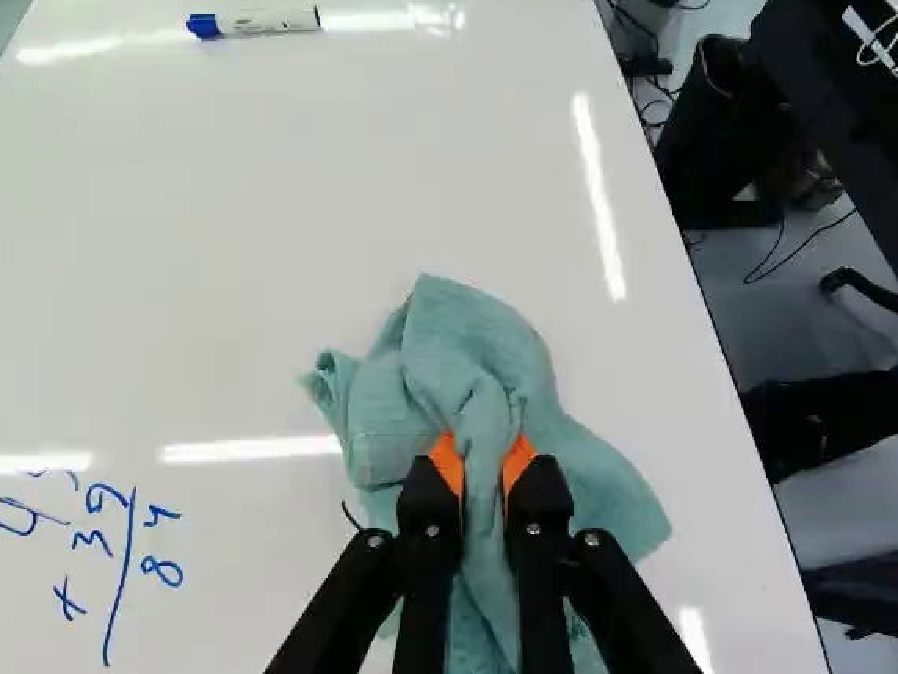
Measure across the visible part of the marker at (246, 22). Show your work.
Real size ~ 12.0 cm
Edge pixels: (187, 27), (318, 17)
Size in the image = sqrt((318 - 187)**2 + (27 - 17)**2) = 131 px
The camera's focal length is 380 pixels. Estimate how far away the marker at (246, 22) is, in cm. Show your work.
Depth = focal length * real size / size in the image = 380 * 12.0 / 131 = 34.8 cm
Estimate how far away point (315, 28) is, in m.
0.35
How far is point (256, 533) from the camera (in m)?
0.21
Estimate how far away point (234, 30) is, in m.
0.34
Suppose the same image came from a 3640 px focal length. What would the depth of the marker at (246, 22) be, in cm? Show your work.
Depth = focal length * real size / size in the image = 3640 * 12.0 / 131 = 333.4 cm
